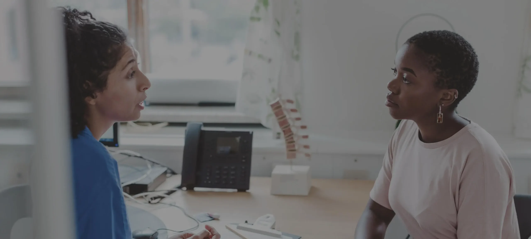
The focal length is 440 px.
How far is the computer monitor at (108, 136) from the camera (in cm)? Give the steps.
Edge pixels: (115, 122), (114, 147)
Actual span parallel to the image plane ≈ 9.0 cm
Span in pixels = √((115 − 114)² + (147 − 122)²) = 25 px
Distance from the camera = focal length × actual span ÷ span in pixels = 440 × 9.0 ÷ 25 = 158.4 cm
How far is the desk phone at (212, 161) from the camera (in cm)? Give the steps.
Edge pixels: (183, 156), (251, 156)
Actual span parallel to the image plane ≈ 25.4 cm
Span in pixels = 251 − 183 = 68 px
Distance from the camera = focal length × actual span ÷ span in pixels = 440 × 25.4 ÷ 68 = 164.4 cm
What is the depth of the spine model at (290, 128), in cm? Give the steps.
Edge pixels: (276, 98), (296, 157)
Actual span parallel to the image plane ≈ 23.4 cm
Span in pixels = √((296 − 276)² + (157 − 98)²) = 62 px
Distance from the camera = focal length × actual span ÷ span in pixels = 440 × 23.4 ÷ 62 = 166.1 cm
